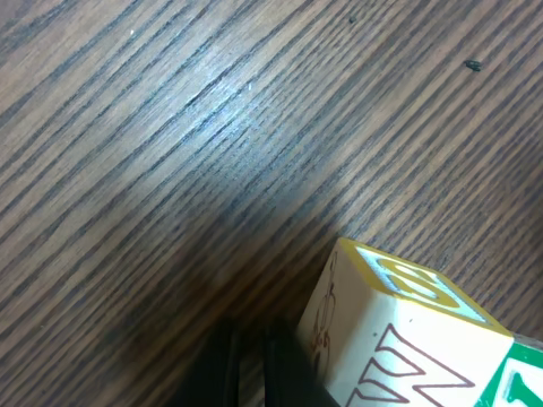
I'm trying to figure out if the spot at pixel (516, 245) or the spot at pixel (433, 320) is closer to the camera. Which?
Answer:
the spot at pixel (433, 320)
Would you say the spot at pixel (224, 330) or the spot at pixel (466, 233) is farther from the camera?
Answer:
the spot at pixel (466, 233)
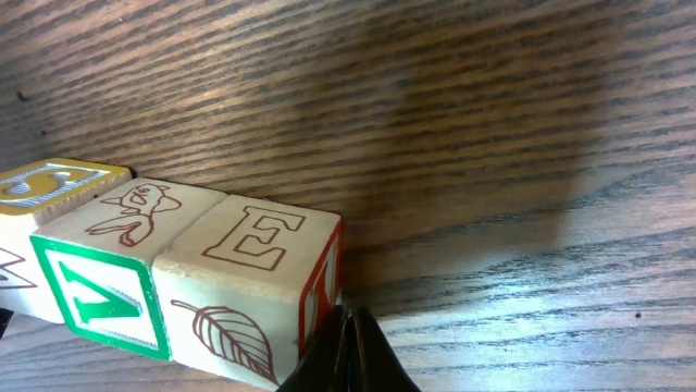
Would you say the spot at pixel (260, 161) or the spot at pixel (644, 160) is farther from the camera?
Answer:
the spot at pixel (260, 161)
